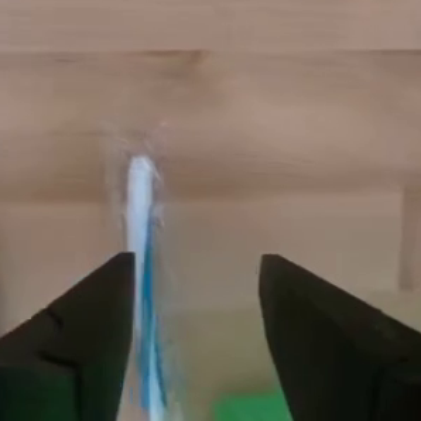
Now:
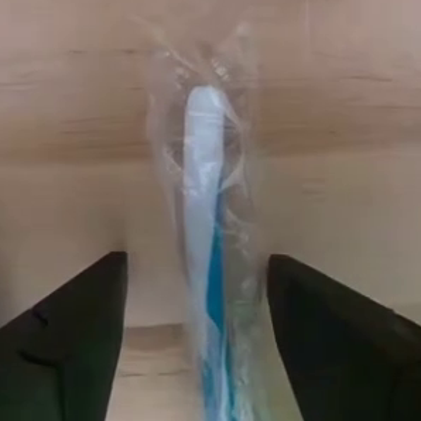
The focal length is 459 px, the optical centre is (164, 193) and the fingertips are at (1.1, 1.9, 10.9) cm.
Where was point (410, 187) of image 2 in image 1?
[269, 221]
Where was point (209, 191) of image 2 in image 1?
[143, 222]
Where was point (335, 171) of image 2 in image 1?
[221, 210]
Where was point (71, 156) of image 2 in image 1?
[51, 198]
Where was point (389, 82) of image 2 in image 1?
[254, 157]
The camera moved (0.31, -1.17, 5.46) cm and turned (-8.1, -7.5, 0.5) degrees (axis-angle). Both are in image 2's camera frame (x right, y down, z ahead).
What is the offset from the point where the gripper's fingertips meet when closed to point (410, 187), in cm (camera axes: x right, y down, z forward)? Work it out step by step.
In image 1: (269, 221)
Lens distortion: small
Corrected for the turn = (269, 221) rotated by (8.1, 7.5, -0.5) degrees = (335, 154)
Disparity in x = 335 − 410 = -75 px
Pixels from centre = 335 − 164 = 171 px
Depth = (focal length × move right − pixels from centre × move ahead) / disparity = (459 × 0.31 − 171 × 5.46) / (-75) = (142.29 − 933.66) / (-75) = -791.37 / (-75) = 10.6 cm
Right of the camera = (x − centre x) × depth / focal length = (410 − 164) × 10.6 / 459 = 5.7 cm
Down from the camera = (y − centre y) × depth / focal length = (187 − 193) × 10.6 / 459 = -0.1 cm
From the fingertips = (right, down, depth) − fingertips = (5.7, -0.1, 10.6) − (1.1, 1.9, 10.9) = (4.6, -2.0, -0.3) cm
Between the fingers? no
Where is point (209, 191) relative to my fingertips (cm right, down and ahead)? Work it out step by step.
In image 1: (143, 222)
Lens distortion: small
Corrected for the turn = (143, 222) rotated by (8.1, 7.5, -0.5) degrees = (203, 157)
Disparity in y = 157 − 191 = -34 px
Pixels from centre = 157 − 193 = -36 px
Depth = (focal length × move down − pixels from centre × move ahead) / disparity = (459 × (-1.17) − (-36) × 5.46) / (-34) = (-537.03 − (-196.56)) / (-34) = -340.47 / (-34) = 10.0 cm
Right of the camera = (x − centre x) × depth / focal length = (209 − 164) × 10.0 / 459 = 1.0 cm
Down from the camera = (y − centre y) × depth / focal length = (191 − 193) × 10.0 / 459 = 0.0 cm
From the fingertips = (right, down, depth) − fingertips = (1.0, 0.0, 10.0) − (1.1, 1.9, 10.9) = (-0.1, -1.9, -0.9) cm
Between the fingers? no
